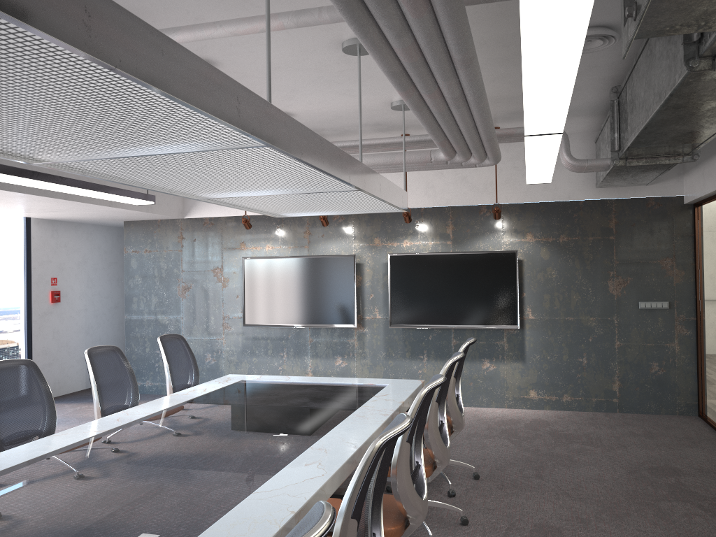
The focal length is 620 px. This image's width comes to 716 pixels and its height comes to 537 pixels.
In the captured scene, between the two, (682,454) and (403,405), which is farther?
(682,454)

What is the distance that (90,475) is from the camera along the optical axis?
298 centimetres

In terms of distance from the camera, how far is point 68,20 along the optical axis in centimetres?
161

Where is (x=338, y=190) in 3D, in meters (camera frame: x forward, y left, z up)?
(4.48, 0.14, 0.56)

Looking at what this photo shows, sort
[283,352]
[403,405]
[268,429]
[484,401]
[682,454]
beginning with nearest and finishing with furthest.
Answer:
1. [268,429]
2. [403,405]
3. [682,454]
4. [484,401]
5. [283,352]

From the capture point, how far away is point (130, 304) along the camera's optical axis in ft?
29.9

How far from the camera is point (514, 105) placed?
6.17 metres

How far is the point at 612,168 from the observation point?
5.99 m

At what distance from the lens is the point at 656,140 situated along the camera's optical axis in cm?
473

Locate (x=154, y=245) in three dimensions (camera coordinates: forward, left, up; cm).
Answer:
(902, 296, 33)

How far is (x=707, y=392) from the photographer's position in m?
6.80

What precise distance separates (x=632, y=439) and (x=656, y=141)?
10.0 ft

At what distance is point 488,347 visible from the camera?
774 centimetres

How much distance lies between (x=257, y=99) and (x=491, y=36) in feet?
7.65

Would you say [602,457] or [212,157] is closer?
[212,157]

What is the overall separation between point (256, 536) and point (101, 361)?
297 centimetres

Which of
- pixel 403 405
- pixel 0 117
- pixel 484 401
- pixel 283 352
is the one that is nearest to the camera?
pixel 0 117

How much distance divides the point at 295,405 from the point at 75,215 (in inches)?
205

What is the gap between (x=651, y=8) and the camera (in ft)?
7.70

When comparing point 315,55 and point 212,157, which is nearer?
point 212,157

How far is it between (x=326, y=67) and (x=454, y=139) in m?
1.20

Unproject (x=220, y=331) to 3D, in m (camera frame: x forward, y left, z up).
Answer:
(8.73, 1.93, -0.89)

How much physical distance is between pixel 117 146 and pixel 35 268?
6.63 meters
